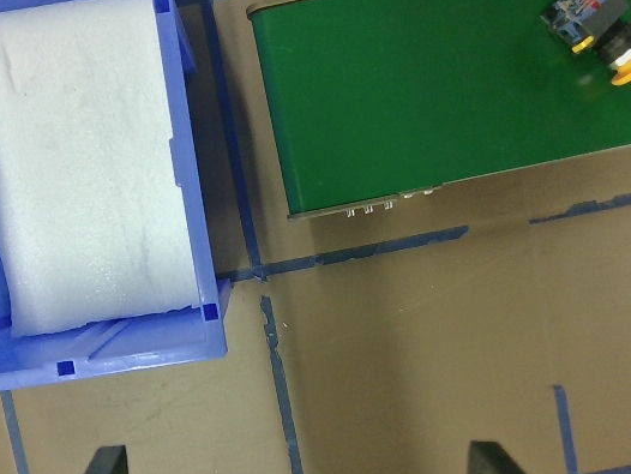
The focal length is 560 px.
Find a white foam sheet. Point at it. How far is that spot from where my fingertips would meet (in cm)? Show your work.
Where the fingertips would meet: pixel (293, 457), depth: about 16.0 cm
White foam sheet: pixel (67, 94), depth: about 44.3 cm
Ahead = object depth - fingertip depth = 44.3 - 16.0 = 28.3 cm
Right of the fingertips: about -15.8 cm
Down from the fingertips: about -18.8 cm
Straight-line distance = sqrt(ahead^2 + right^2 + down^2) = sqrt(28.3^2 + (-15.8)^2 + (-18.8)^2) = 37.5 cm
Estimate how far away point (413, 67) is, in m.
0.402
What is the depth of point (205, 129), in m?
0.474
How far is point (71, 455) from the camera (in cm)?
49.4
